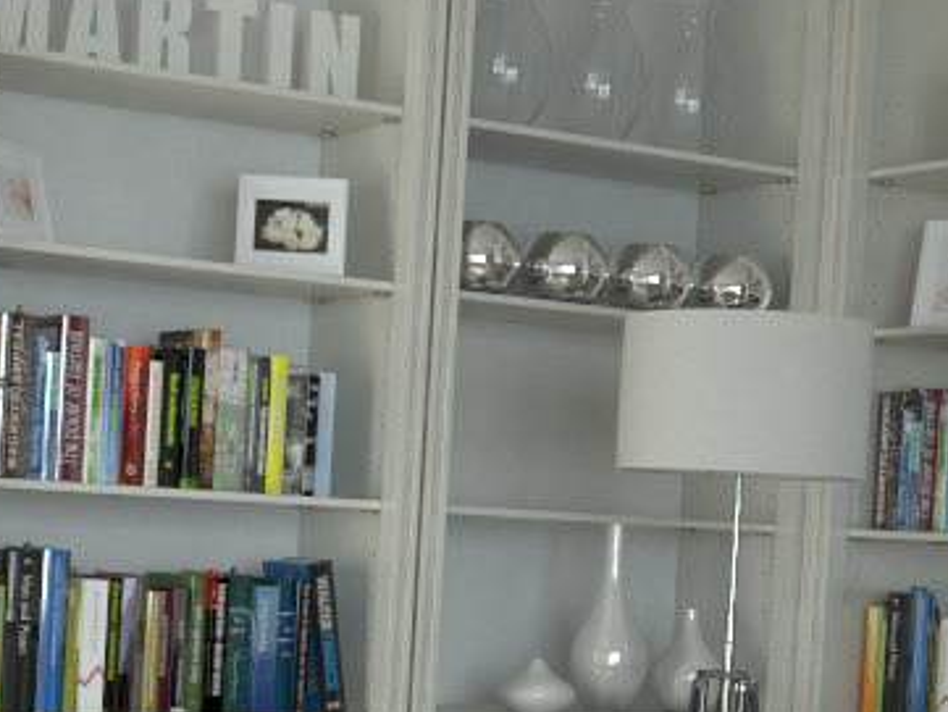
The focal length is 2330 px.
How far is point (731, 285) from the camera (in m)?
4.76
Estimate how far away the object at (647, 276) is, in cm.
472.5
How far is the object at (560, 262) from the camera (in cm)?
462.1
